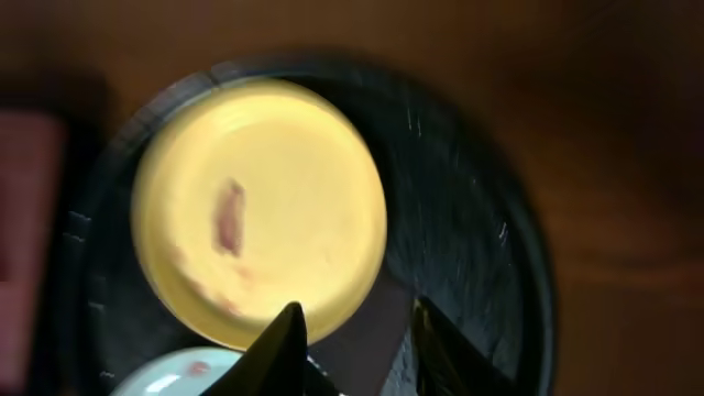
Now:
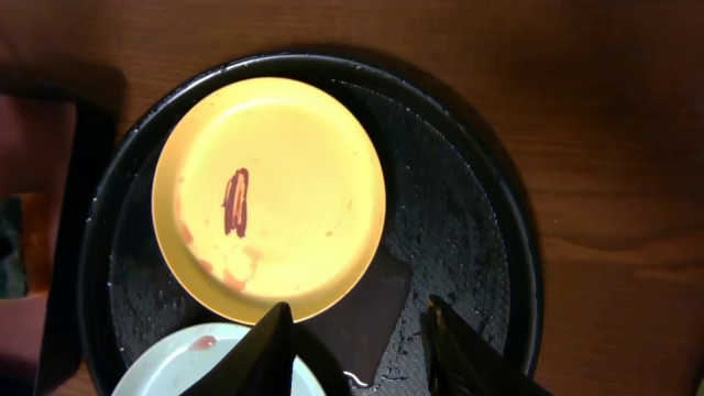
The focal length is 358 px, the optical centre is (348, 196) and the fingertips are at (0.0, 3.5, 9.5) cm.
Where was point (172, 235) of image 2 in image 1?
[162, 255]
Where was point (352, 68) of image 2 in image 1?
[352, 77]
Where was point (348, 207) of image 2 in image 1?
[347, 226]
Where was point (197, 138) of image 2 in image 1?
[188, 154]
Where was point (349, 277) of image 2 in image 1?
[348, 300]
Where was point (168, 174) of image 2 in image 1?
[157, 191]
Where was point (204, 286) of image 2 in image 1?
[195, 308]
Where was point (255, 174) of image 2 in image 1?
[251, 192]
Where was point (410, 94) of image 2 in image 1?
[413, 105]
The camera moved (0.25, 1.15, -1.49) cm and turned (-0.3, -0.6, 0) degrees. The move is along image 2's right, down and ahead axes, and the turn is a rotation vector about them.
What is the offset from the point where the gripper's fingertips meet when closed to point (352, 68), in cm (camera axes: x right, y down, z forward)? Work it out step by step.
Same point in image 1: (352, 77)
Lens distortion: small
Corrected for the turn = (352, 77) rotated by (0.3, 0.6, 0) degrees = (356, 75)
Disparity in y = 75 - 68 = 7 px, too small to triangulate
Depth by eye ≈ 26.4 cm
Right of the camera = (x - centre x) × depth / focal length = (352 - 348) × 26.4 / 358 = 0.3 cm
Down from the camera = (y - centre y) × depth / focal length = (68 - 196) × 26.4 / 358 = -9.4 cm
From the fingertips = (right, down, depth) - fingertips = (0.3, -9.4, 26.4) - (0.0, 3.5, 9.5) = (0.3, -12.9, 16.9) cm
If I closed now, would that point be between the fingertips? no
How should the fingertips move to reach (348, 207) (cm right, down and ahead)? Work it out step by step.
Same point in image 1: (347, 226)
Lens distortion: small
Corrected for the turn = (347, 226) rotated by (0.3, 0.6, 0) degrees = (351, 224)
Disparity in y = 224 - 207 = 17 px
Pixels from centre = 224 - 196 = 28 px
Depth = (focal length × move down - pixels from centre × move ahead) / disparity = (358 × 1.15 - 28 × (-1.49)) / 17 = (411.7 - (-41.72)) / 17 = 453.42 / 17 = 26.7 cm
Right of the camera = (x - centre x) × depth / focal length = (348 - 348) × 26.7 / 358 = 0.0 cm
Down from the camera = (y - centre y) × depth / focal length = (207 - 196) × 26.7 / 358 = 0.8 cm
From the fingertips = (right, down, depth) - fingertips = (0.0, 0.8, 26.7) - (0.0, 3.5, 9.5) = (0.0, -2.7, 17.2) cm
If I closed now, would that point be between the fingertips? no
